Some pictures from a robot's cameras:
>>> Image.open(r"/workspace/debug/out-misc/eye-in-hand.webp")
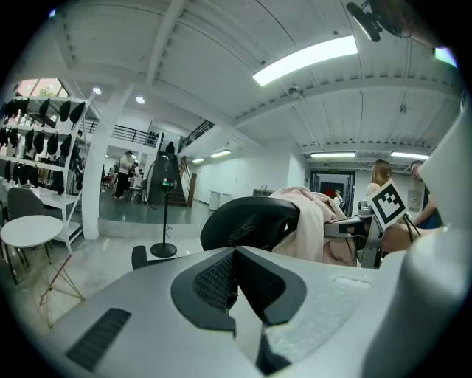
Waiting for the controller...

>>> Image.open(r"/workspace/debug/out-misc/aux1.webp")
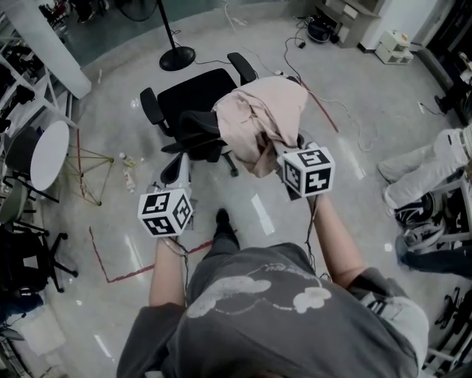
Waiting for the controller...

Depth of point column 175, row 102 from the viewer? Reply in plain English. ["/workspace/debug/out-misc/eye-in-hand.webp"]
About 170 centimeters from the camera.
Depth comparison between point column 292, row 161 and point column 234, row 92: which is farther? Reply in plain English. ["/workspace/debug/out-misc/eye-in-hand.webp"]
Point column 292, row 161.
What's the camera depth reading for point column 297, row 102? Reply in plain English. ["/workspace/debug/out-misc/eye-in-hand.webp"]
Close to 143 centimeters.
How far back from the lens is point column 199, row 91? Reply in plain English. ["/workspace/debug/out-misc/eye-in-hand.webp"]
About 169 centimeters from the camera.
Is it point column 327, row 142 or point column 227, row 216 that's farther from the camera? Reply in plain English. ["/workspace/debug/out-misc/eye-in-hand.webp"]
Point column 327, row 142, by depth.
